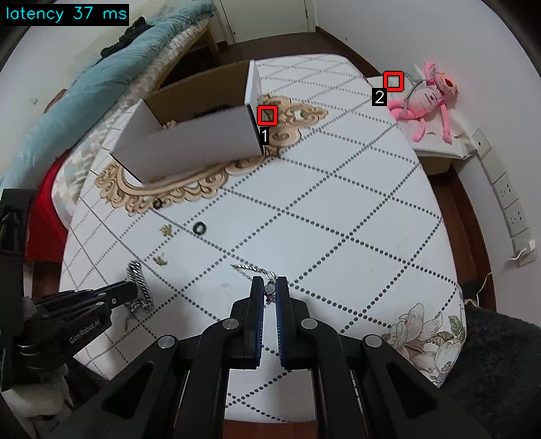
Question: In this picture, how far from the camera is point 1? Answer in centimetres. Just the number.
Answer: 24.8

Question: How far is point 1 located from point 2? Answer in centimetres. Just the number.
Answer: 72.4

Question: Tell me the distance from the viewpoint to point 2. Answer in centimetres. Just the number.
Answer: 55.4

